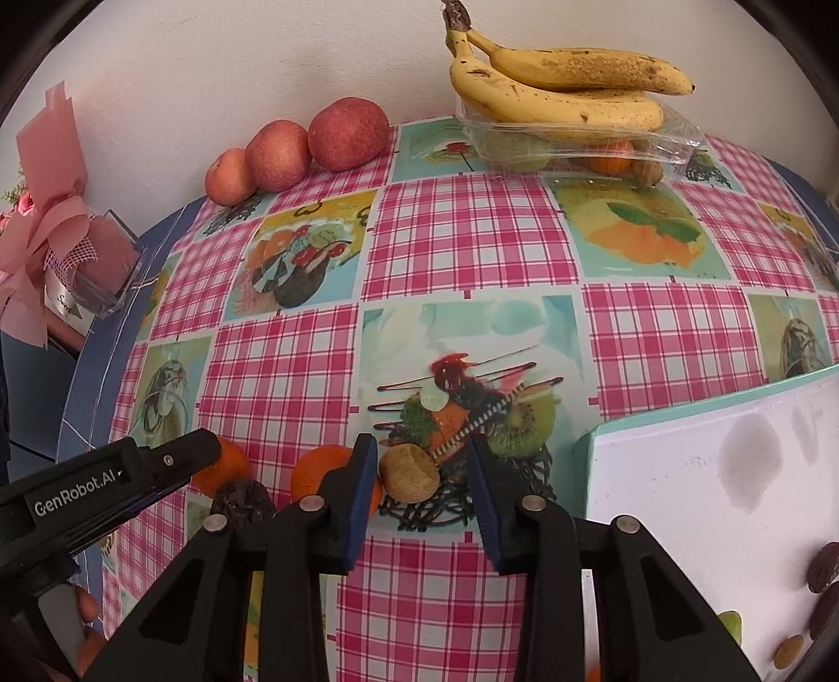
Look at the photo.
Judging by the image, how wide do you think the small tan-brown round fruit at [409, 475] is, in metres? Reply in plain English. Answer: The small tan-brown round fruit at [409, 475]: about 0.023 meters.
In terms of distance to the camera, which is greater: the orange at [231, 465] or the dark wrinkled fruit at [243, 500]? Reply in plain English. Answer: The more distant is the orange.
